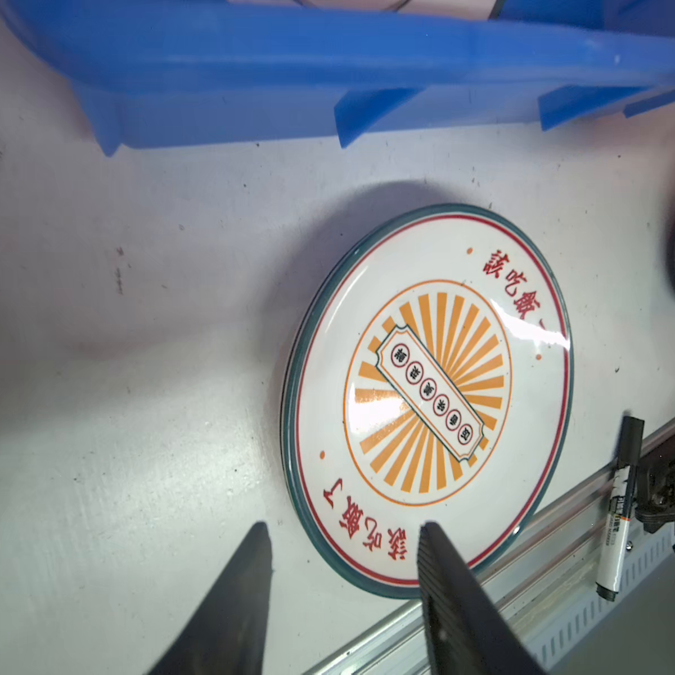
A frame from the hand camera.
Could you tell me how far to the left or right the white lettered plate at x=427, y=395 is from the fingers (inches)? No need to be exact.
right 2 in

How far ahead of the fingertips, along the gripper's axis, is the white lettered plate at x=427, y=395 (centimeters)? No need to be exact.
12 cm

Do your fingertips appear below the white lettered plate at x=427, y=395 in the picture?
yes

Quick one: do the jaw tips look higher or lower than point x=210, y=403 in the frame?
lower

